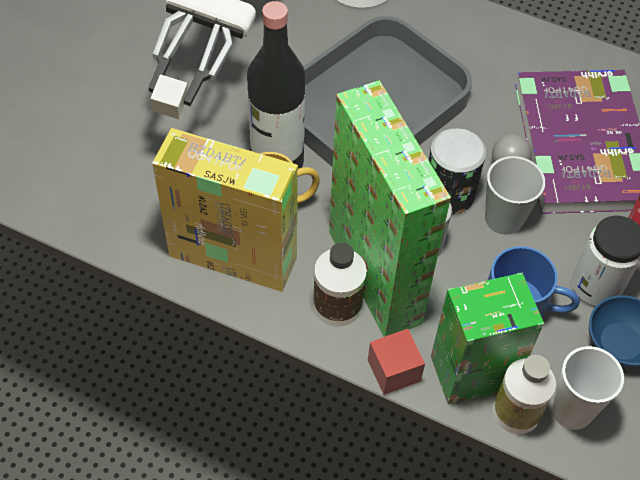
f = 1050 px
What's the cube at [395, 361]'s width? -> 6 centimetres
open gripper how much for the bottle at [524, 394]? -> 6 centimetres
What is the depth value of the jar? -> 131 centimetres
